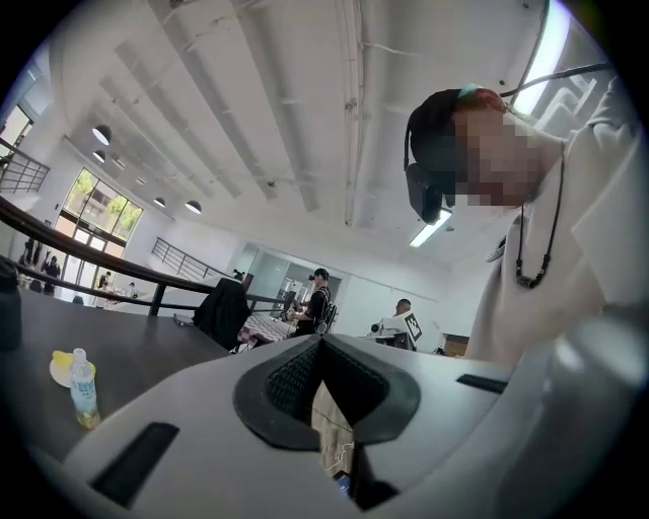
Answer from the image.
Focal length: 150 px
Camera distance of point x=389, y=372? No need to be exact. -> Point x=389, y=372 lies at roughly 6 centimetres from the camera.
